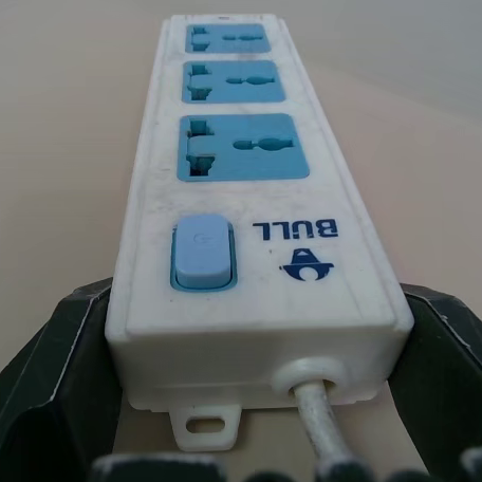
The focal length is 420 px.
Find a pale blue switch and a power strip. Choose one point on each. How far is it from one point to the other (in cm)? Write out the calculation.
Pale blue switch: at (203, 264), depth ≈ 7.6 cm
Power strip: at (257, 288), depth ≈ 7.6 cm
Gap across the image ≈ 1.1 cm
Depth gap = 7.6 - 7.6 = 0.0 cm
Total distance = sqrt(gap across the image^2 + depth gap^2) = sqrt(1.1^2 + 0.0^2) = 1.1 cm
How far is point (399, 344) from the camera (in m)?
0.07
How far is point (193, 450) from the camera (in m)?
0.09
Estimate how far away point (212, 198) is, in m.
0.09
